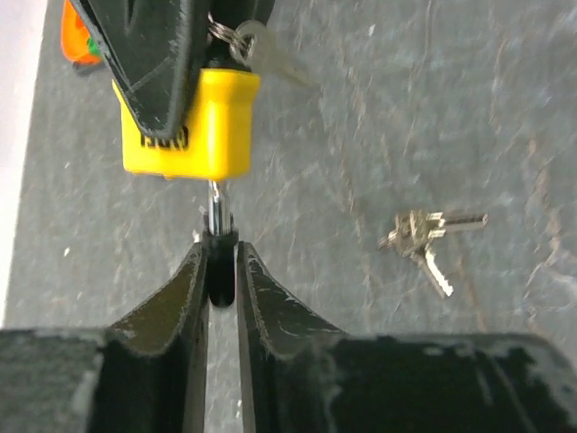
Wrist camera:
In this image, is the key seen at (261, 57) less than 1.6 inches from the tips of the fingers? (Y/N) N.
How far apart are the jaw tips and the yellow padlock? 1.5 inches.
